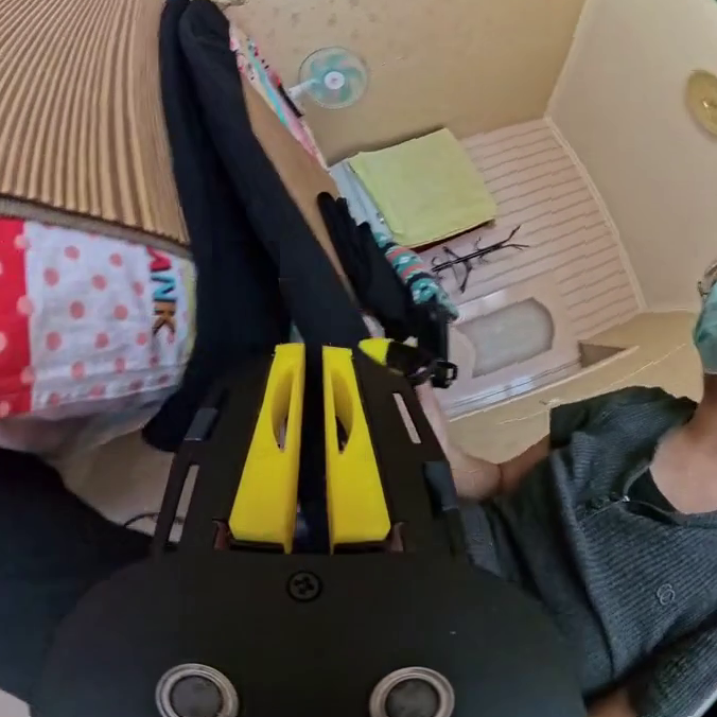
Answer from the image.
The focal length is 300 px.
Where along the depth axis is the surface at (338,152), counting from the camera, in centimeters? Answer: It's roughly 205.6cm from the lens.
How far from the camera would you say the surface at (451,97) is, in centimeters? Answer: 172.6cm from the camera.
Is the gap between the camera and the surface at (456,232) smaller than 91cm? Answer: no
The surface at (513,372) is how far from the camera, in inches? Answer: Roughly 101.8in.
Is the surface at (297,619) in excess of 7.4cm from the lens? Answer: no
